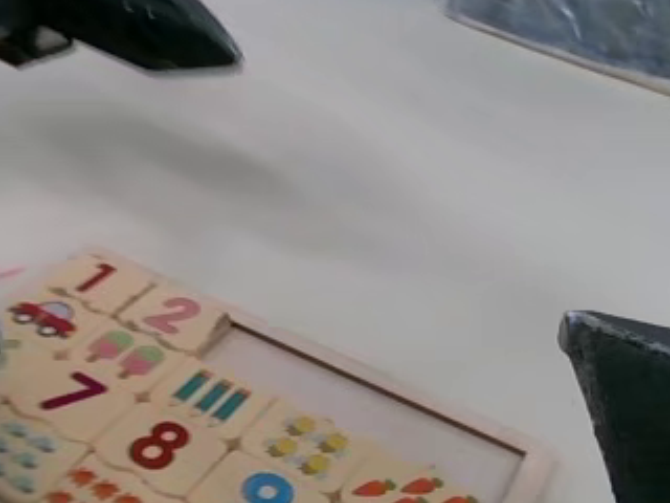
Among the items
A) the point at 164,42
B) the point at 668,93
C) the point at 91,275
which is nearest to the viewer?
the point at 164,42

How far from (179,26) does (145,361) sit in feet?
0.379

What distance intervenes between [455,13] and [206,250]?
409 millimetres

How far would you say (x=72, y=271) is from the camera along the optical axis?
1.032 ft

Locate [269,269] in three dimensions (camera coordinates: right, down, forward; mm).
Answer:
(-29, 7, 341)

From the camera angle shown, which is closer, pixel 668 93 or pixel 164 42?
pixel 164 42

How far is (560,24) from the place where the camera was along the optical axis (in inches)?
24.15

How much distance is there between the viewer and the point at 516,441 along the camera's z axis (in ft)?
0.892

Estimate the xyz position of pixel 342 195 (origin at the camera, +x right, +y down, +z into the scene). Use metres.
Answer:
(0.002, -0.027, 0.405)

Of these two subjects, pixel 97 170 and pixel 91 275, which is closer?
pixel 91 275

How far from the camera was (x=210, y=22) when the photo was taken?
10.94 inches

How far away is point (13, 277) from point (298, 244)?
124 mm

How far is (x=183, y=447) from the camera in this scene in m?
0.244

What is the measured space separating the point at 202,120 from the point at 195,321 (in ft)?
0.642

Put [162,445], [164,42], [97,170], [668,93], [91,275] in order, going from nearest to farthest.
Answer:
[162,445] → [164,42] → [91,275] → [97,170] → [668,93]

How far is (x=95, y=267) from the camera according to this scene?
319 mm

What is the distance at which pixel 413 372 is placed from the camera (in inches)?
11.64

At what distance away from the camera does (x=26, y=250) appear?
1.083ft

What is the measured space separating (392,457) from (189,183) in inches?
7.69

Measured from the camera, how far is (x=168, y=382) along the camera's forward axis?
0.879 ft

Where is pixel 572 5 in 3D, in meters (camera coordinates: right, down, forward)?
(0.162, -0.171, 0.602)

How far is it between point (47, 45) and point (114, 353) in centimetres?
12.3
